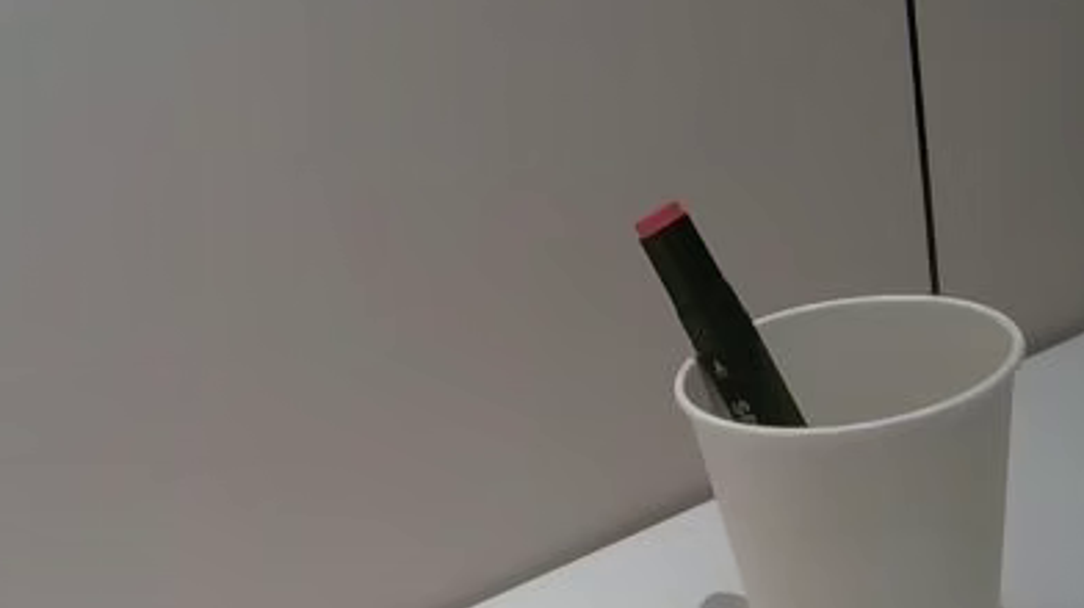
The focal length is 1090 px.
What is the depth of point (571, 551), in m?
0.458
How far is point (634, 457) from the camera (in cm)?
45.6
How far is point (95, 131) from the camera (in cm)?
33.7
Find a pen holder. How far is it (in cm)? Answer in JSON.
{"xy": [864, 515], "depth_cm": 26.5}
